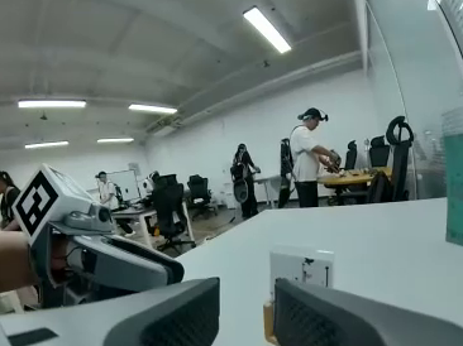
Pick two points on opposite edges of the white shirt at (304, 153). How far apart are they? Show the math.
Real size ~ 66.0 cm
Opposite edges: (304, 126), (304, 181)
Apparent size = 181 - 126 = 55 px
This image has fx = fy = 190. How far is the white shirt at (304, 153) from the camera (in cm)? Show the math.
Distance = focal length * real size / apparent size = 190 * 66.0 / 55 = 228.0 cm
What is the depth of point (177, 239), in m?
2.941
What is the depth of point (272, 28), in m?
2.216
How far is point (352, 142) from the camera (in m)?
3.438
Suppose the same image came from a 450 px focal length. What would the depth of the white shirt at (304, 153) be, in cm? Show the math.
Distance = focal length * real size / apparent size = 450 * 66.0 / 55 = 540.0 cm
